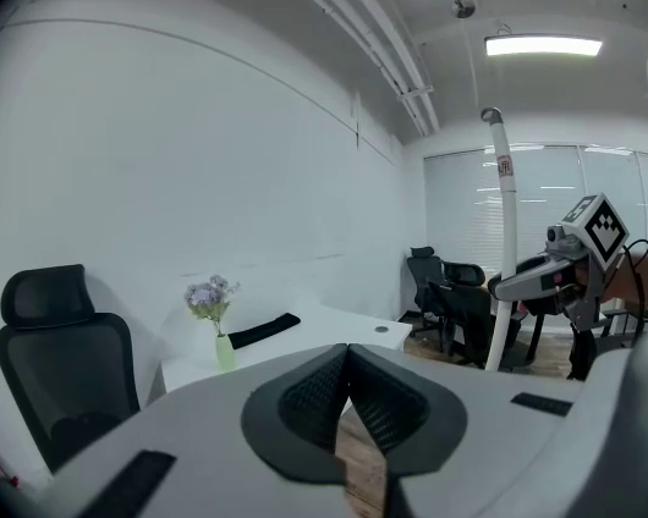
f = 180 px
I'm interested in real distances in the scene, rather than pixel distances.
- the point at (451, 315) → the point at (493, 172) length: 1958 millimeters
- the point at (391, 295) depth: 2015 millimeters
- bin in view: no
